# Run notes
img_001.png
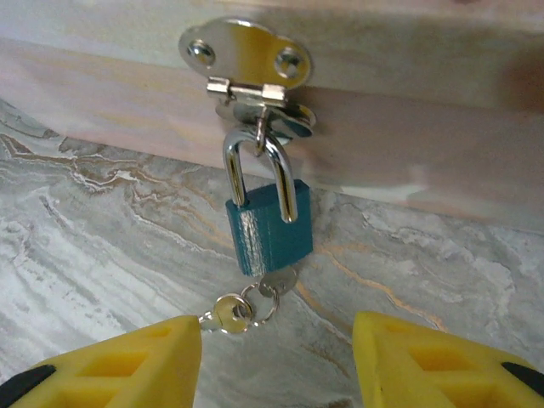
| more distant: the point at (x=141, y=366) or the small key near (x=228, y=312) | the small key near (x=228, y=312) |
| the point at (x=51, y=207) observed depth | 14.1 centimetres |
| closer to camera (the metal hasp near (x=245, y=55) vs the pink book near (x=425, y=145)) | the metal hasp |
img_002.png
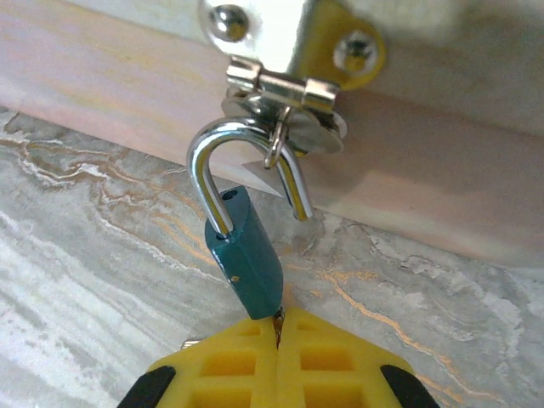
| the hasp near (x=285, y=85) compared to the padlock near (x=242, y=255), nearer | the hasp |
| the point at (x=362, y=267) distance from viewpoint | 10.7 centimetres |
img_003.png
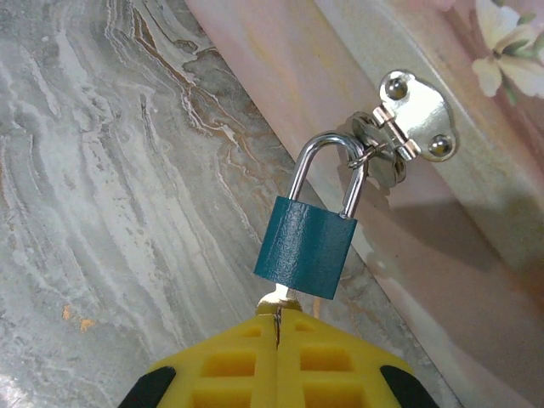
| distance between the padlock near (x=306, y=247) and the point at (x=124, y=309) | 7.5 centimetres |
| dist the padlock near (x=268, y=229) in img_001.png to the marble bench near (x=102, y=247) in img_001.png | 7.4 centimetres |
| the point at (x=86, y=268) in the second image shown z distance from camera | 10.5 centimetres |
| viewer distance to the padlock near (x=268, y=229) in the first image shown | 10.2 centimetres |
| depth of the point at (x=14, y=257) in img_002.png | 10.5 centimetres |
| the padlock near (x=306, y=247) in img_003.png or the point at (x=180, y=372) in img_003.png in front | the point at (x=180, y=372) in img_003.png |
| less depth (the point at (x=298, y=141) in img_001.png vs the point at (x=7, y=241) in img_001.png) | the point at (x=298, y=141) in img_001.png |
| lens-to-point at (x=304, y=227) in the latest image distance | 8.6 centimetres |
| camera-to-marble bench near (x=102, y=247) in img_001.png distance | 13.2 centimetres |
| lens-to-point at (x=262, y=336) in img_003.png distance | 7.7 centimetres |
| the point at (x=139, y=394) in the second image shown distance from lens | 5.6 centimetres |
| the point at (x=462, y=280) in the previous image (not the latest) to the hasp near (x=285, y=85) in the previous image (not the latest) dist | 9.3 centimetres |
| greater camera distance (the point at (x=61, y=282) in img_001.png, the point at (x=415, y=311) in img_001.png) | the point at (x=61, y=282) in img_001.png |
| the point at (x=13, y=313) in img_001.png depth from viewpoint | 12.9 centimetres |
